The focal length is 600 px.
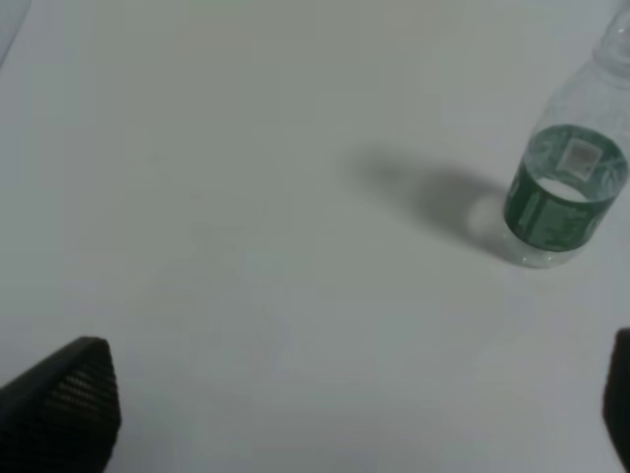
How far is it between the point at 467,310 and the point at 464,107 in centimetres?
18.9

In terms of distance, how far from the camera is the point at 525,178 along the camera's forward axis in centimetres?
33.9

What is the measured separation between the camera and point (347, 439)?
32.3 centimetres

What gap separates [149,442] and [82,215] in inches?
6.84

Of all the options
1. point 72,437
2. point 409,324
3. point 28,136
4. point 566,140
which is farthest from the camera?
point 28,136

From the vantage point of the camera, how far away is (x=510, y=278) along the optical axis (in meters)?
0.389

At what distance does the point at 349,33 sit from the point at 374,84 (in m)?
0.073

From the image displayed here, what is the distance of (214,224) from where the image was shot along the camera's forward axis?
413 millimetres

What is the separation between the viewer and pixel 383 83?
50.3 centimetres

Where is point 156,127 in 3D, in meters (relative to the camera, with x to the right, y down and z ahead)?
(-0.129, -0.088, 0.471)

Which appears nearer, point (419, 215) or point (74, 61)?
point (419, 215)

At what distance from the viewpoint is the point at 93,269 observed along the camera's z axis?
1.273 feet

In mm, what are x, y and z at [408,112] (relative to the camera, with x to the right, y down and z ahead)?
(70, -102, 482)

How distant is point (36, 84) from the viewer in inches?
19.76

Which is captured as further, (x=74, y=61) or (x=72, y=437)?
(x=74, y=61)

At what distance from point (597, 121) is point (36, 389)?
270mm

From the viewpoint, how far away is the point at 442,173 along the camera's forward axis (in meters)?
0.443

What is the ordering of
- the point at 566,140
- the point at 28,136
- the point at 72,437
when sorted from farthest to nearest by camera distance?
the point at 28,136 → the point at 566,140 → the point at 72,437

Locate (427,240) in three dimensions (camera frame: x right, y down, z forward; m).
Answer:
(0.073, 0.000, 0.406)

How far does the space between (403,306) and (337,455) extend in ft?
0.333

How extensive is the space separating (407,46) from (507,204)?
22.3cm

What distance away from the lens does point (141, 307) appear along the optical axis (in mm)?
371
